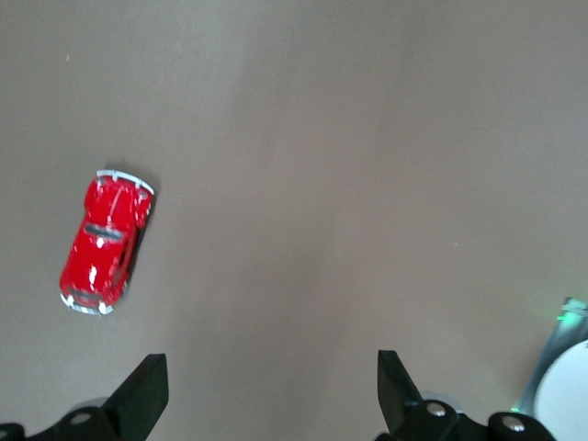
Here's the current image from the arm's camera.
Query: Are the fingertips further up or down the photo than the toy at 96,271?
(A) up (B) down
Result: B
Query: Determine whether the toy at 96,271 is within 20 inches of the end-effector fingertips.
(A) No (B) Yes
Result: B
